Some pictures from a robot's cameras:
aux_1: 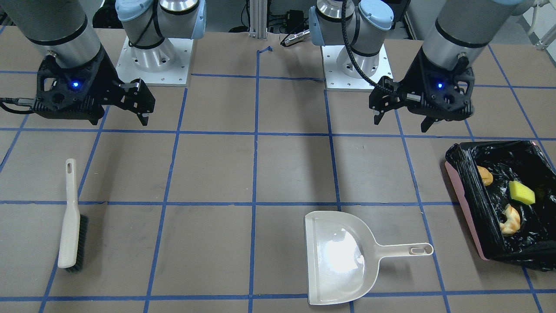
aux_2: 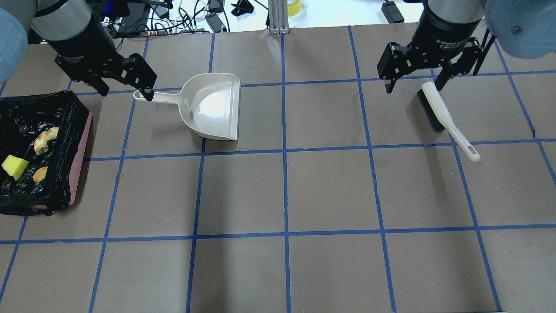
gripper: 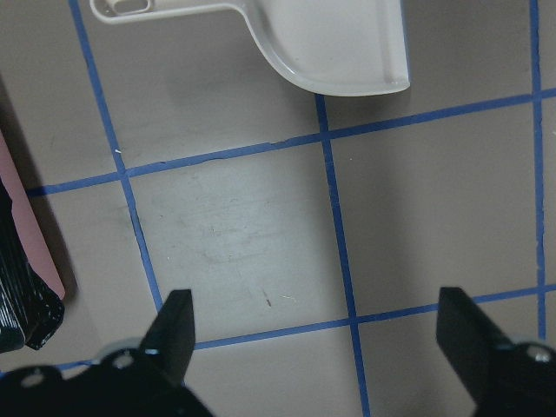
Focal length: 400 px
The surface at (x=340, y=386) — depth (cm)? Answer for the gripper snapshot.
50.2 cm
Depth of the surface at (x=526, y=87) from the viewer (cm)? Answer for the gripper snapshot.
45.1 cm
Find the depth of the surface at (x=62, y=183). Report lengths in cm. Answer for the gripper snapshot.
45.6 cm
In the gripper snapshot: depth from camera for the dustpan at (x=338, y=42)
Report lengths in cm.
41.3 cm
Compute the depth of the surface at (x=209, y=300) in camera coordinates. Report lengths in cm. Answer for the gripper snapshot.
48.4 cm
